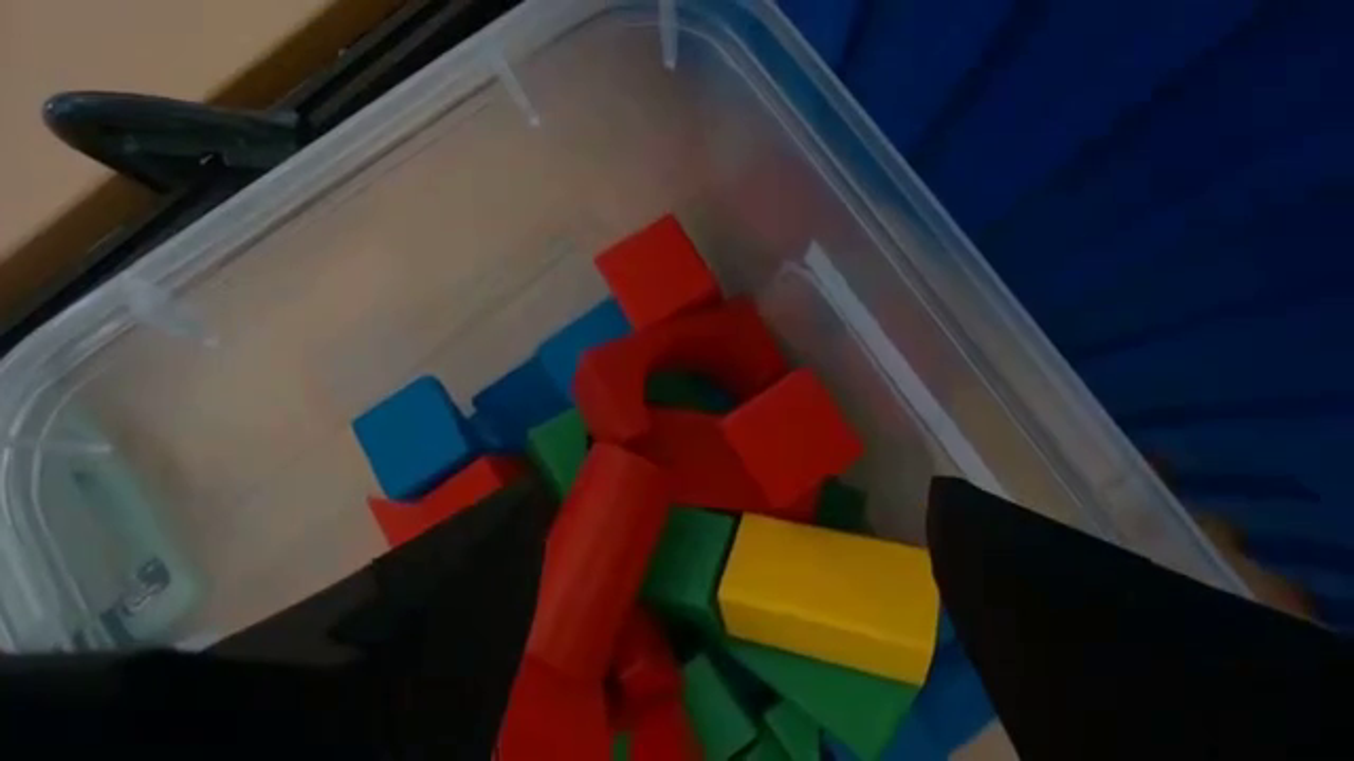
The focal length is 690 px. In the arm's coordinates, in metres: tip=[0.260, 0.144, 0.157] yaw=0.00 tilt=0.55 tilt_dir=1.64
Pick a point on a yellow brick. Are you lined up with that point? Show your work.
Yellow brick: at (832, 599)
Going straight down, the gripper lands at: (731, 514)
Gap right in the picture: about 0.027 m
Gap up in the picture: about -0.024 m
Picture right, in the arm's axes = (cos(yaw), sin(yaw)) = (cos(0.00), sin(0.00)) = (1.000, 0.000)
Picture up, in the arm's axes = (-sin(yaw), cos(yaw)) = (0.000, 1.000)
Move = gap right * picture right + gap up * picture up = 0.027 * (1.000, 0.000) + (-0.024) * (0.000, 1.000) = (0.027, -0.024) m
Target = tip + move = (0.260, 0.144) + (0.027, -0.024) = (0.287, 0.120) m
Distance to move = sqrt(0.027^2 + (-0.024)^2) = 0.036 m
Lined up (within 0.02 m)? 0.036 >= 0.02, so no
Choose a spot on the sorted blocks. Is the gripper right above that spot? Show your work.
Sorted blocks: at (678, 527)
Going straight down, the gripper lands at: (731, 514)
Gap right in the picture: about -0.017 m
Gap up in the picture: about -0.004 m
Picture right, in the arm's axes = (cos(yaw), sin(yaw)) = (cos(0.00), sin(0.00)) = (1.000, 0.000)
Picture up, in the arm's axes = (-sin(yaw), cos(yaw)) = (0.000, 1.000)
Move = gap right * picture right + gap up * picture up = -0.017 * (1.000, 0.000) + (-0.004) * (0.000, 1.000) = (-0.017, -0.004) m
Target = tip + move = (0.260, 0.144) + (-0.017, -0.004) = (0.243, 0.140) m
Distance to move = sqrt((-0.017)^2 + (-0.004)^2) = 0.017 m
Lined up (within 0.02 m)? 0.017 < 0.02, so yes
